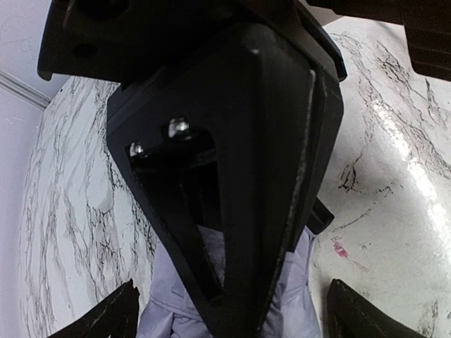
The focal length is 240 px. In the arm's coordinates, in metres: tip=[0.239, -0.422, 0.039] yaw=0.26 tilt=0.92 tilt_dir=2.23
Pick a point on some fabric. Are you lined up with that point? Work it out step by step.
Fabric: pixel (170, 316)
Spot straight below the gripper: (232, 297)
Error right in the picture ≈ -0.006 m
Error up in the picture ≈ -0.005 m
Picture right, in the arm's axes = (cos(yaw), sin(yaw)) = (cos(0.26), sin(0.26)) = (0.966, 0.257)
Picture up, in the arm's axes = (-sin(yaw), cos(yaw)) = (-0.257, 0.966)
Move = error right × picture right + error up × picture up = -0.006 × (0.966, 0.257) + (-0.005) × (-0.257, 0.966) = (-0.005, -0.006) m
New position = tip + move = (0.239, -0.422) + (-0.005, -0.006) = (0.234, -0.428) m
Length of the move = √((-0.005)² + (-0.006)²) = 0.008 m
Lined up (within 0.02 m)? 0.008 < 0.02, so yes
